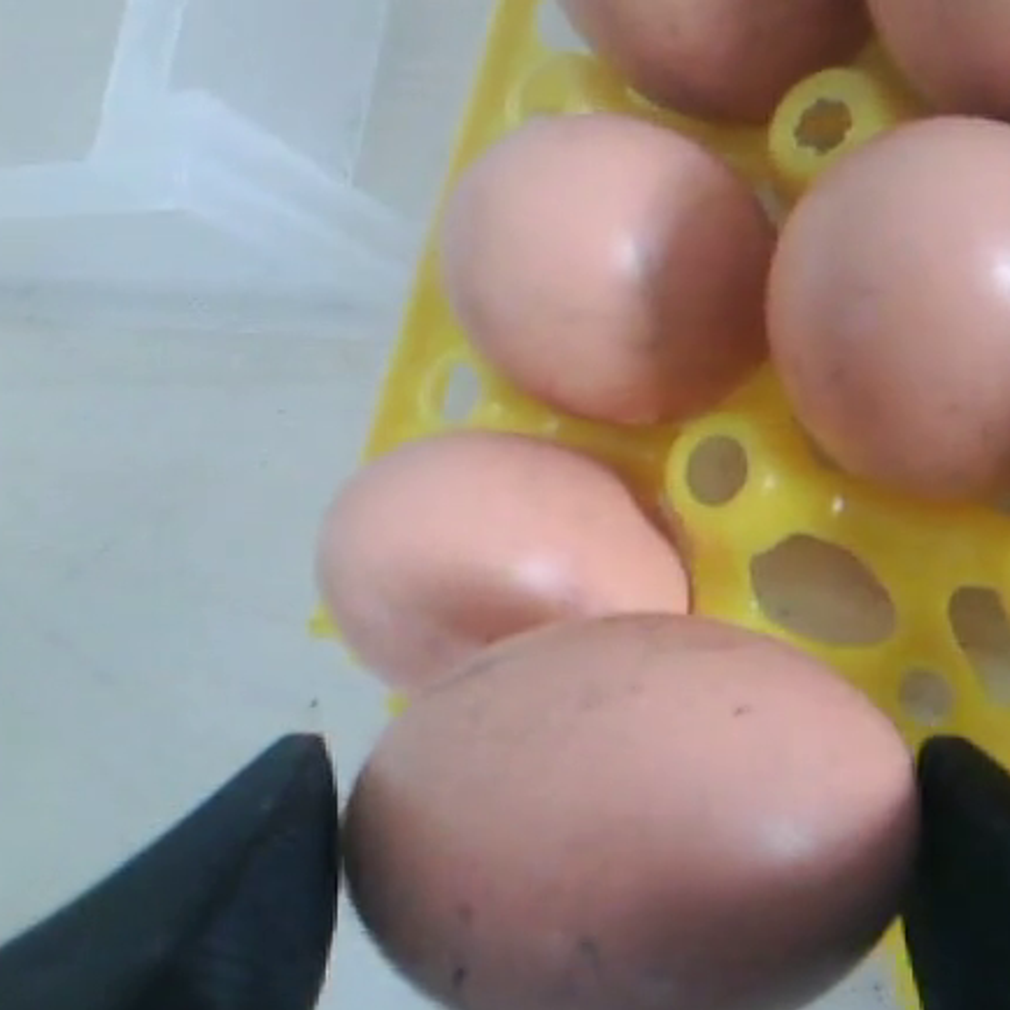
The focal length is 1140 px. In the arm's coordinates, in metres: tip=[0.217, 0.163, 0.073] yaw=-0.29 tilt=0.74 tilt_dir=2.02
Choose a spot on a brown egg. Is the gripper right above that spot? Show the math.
Brown egg: pixel (631, 794)
Going straight down, the gripper lands at: (626, 815)
Error right in the image: about 0.013 m
Error up in the image: about 0.004 m
Image right, in the arm's axes = (cos(yaw), sin(yaw)) = (cos(-0.29), sin(-0.29)) = (0.958, -0.286)
Image up, in the arm's axes = (-sin(yaw), cos(yaw)) = (0.286, 0.958)
Move = error right * image right + error up * image up = 0.013 * (0.958, -0.286) + 0.004 * (0.286, 0.958) = (0.014, 0.000) m
Target = tip + move = (0.217, 0.163) + (0.014, 0.000) = (0.231, 0.163) m
Length of the move = sqrt(0.014^2 + 0.000^2) = 0.014 m
Lined up (within 0.02 m)? 0.014 < 0.02, so yes
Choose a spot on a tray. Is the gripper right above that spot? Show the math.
Tray: pixel (939, 585)
Going straight down, the gripper lands at: (626, 815)
Error right in the image: about 0.025 m
Error up in the image: about 0.026 m
Image right, in the arm's axes = (cos(yaw), sin(yaw)) = (cos(-0.29), sin(-0.29)) = (0.958, -0.286)
Image up, in the arm's axes = (-sin(yaw), cos(yaw)) = (0.286, 0.958)
Move = error right * image right + error up * image up = 0.025 * (0.958, -0.286) + 0.026 * (0.286, 0.958) = (0.031, 0.018) m
Target = tip + move = (0.217, 0.163) + (0.031, 0.018) = (0.248, 0.181) m
Length of the move = sqrt(0.031^2 + 0.018^2) = 0.036 m
Lined up (within 0.02 m)? 0.036 >= 0.02, so no
